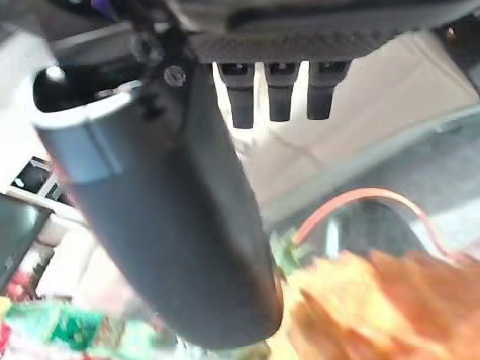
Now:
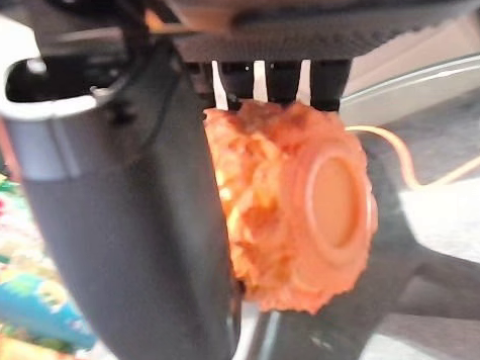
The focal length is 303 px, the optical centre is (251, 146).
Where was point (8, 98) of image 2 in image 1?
on the gripper
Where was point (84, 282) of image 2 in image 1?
on the gripper
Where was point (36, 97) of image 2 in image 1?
on the gripper
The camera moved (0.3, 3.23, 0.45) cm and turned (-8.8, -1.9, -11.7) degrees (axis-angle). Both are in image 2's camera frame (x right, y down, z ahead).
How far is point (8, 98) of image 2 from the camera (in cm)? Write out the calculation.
Match in image 1: it moves with the camera, so can't triangulate
Depth ≈ 4.8 cm
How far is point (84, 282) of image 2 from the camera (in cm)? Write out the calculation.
Match in image 1: it moves with the camera, so can't triangulate
Depth ≈ 6.1 cm
